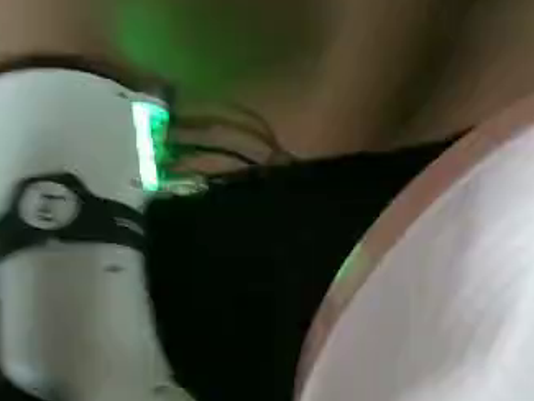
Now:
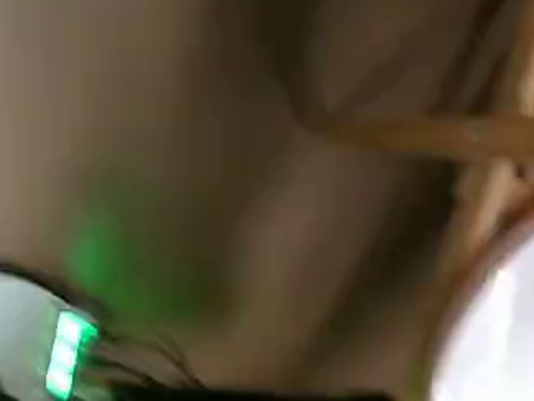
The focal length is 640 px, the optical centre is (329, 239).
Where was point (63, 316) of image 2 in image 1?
[131, 108]
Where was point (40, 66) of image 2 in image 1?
out of view
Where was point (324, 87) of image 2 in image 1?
out of view
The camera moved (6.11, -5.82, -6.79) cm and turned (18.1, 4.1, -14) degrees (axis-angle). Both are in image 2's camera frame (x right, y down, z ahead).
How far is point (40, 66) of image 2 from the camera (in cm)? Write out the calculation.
Same point in image 1: out of view, so can't triangulate
Depth ≈ 39.7 cm
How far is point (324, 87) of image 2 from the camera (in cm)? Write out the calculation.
Same point in image 1: out of view, so can't triangulate
Depth ≈ 42.7 cm
